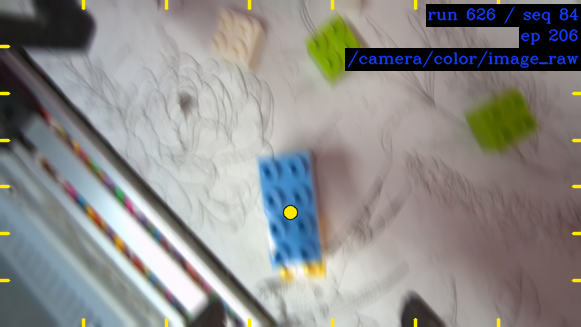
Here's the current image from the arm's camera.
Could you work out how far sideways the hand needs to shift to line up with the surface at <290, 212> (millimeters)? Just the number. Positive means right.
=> -14
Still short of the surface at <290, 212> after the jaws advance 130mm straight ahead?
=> no
